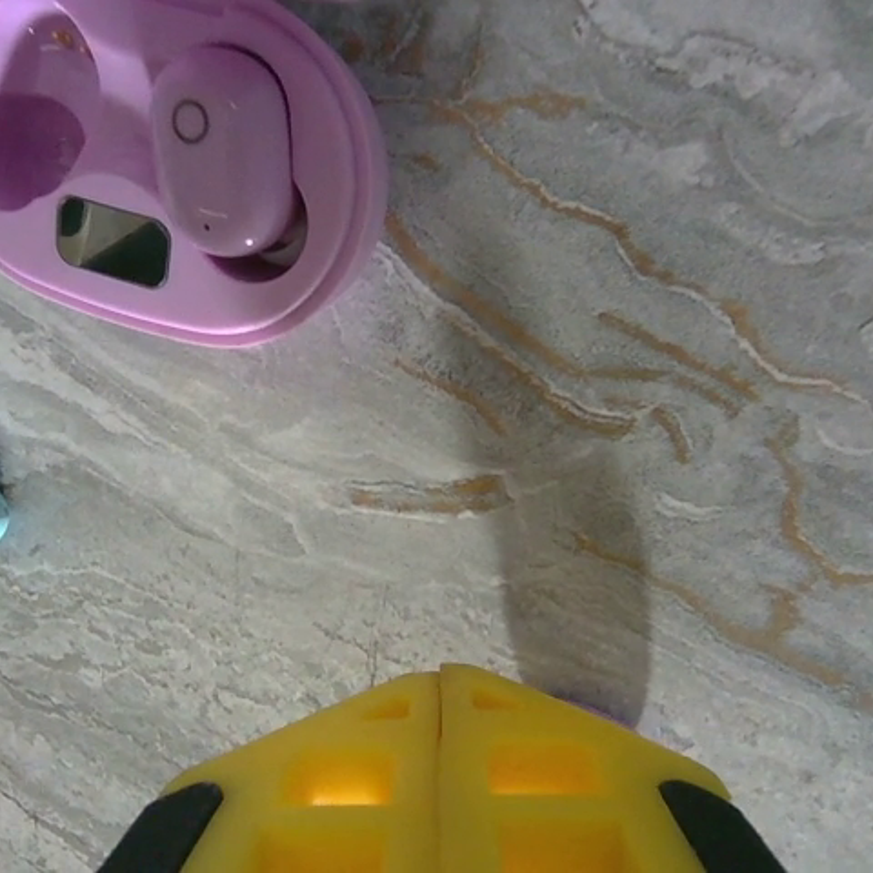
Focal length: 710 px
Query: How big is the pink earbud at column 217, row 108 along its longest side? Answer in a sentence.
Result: The longest visible dimension of the pink earbud at column 217, row 108 is 2.2 cm.
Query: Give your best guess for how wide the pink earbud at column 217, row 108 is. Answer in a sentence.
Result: The pink earbud at column 217, row 108 is roughly 1.4 cm across.
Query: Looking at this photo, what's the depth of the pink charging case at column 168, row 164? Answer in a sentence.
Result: In this image, the depth of the pink charging case at column 168, row 164 is roughly 7.6 cm.
